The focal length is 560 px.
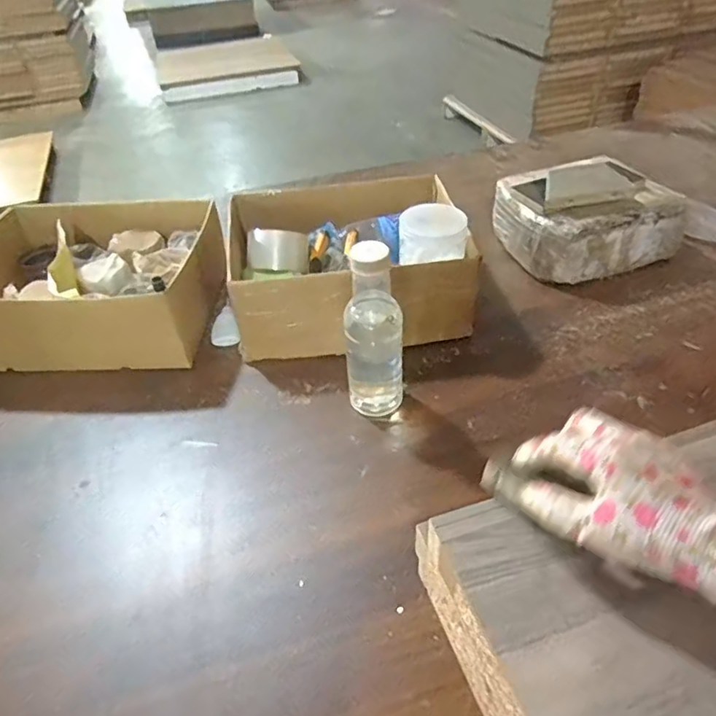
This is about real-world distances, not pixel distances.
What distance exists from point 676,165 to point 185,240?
922 millimetres

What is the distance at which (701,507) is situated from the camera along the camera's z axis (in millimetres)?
332

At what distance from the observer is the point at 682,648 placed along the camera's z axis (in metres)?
0.35

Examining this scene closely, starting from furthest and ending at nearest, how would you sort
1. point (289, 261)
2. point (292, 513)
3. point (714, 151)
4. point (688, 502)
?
1. point (714, 151)
2. point (289, 261)
3. point (292, 513)
4. point (688, 502)

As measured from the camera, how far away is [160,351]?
0.70 meters

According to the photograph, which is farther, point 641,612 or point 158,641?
point 158,641

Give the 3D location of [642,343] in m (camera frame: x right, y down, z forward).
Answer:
(0.371, -0.019, 0.730)

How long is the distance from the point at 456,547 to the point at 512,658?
8.0 centimetres

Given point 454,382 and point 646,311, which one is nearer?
point 454,382

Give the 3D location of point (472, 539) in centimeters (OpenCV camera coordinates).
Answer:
(8.3, 13.2, 40.7)

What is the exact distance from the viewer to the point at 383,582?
508mm

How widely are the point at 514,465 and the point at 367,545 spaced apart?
7.42 inches

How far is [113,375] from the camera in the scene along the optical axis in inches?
28.92

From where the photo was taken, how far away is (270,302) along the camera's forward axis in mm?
693

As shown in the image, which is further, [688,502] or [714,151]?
[714,151]

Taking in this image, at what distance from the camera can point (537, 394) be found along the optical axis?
664mm

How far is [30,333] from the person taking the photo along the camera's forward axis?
2.231 ft

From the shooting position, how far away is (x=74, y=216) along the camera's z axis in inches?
32.36

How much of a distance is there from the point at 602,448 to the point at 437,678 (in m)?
0.24

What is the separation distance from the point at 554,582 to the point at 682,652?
8.0 cm

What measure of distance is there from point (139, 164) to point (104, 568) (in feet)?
7.63

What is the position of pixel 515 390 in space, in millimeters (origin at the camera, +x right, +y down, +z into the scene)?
(190, 39, 672)

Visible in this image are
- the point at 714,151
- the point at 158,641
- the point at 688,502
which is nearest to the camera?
the point at 688,502
